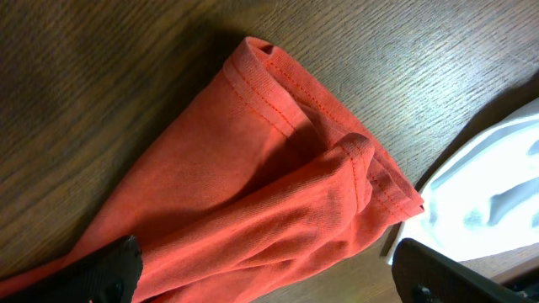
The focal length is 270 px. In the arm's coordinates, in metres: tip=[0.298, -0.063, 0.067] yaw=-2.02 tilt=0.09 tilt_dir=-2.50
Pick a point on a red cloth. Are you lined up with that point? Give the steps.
Red cloth: at (266, 188)
Spot straight below the gripper: (258, 166)
Gap right in the image ~ 0.004 m
Gap up in the image ~ -0.011 m
Image right, in the arm's axes = (cos(yaw), sin(yaw)) = (cos(-2.02), sin(-2.02)) = (-0.434, -0.901)
Image up, in the arm's axes = (-sin(yaw), cos(yaw)) = (0.901, -0.434)
Move = gap right * image right + gap up * image up = 0.004 * (-0.434, -0.901) + (-0.011) * (0.901, -0.434) = (-0.012, 0.001) m
Target = tip + move = (0.298, -0.063) + (-0.012, 0.001) = (0.286, -0.062) m
Distance to move = sqrt((-0.012)**2 + 0.001**2) = 0.012 m
Lined up (within 0.02 m)? 0.012 < 0.02, so yes
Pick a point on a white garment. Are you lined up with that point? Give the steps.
White garment: at (477, 222)
Spot straight below the gripper: (258, 166)
Gap right in the image ~ 0.157 m
Gap up in the image ~ -0.060 m
Image right, in the arm's axes = (cos(yaw), sin(yaw)) = (cos(-2.02), sin(-2.02)) = (-0.434, -0.901)
Image up, in the arm's axes = (-sin(yaw), cos(yaw)) = (0.901, -0.434)
Move = gap right * image right + gap up * image up = 0.157 * (-0.434, -0.901) + (-0.060) * (0.901, -0.434) = (-0.122, -0.115) m
Target = tip + move = (0.298, -0.063) + (-0.122, -0.115) = (0.176, -0.178) m
Distance to move = sqrt((-0.122)**2 + (-0.115)**2) = 0.168 m
Lined up (within 0.02 m)? 0.168 >= 0.02, so no
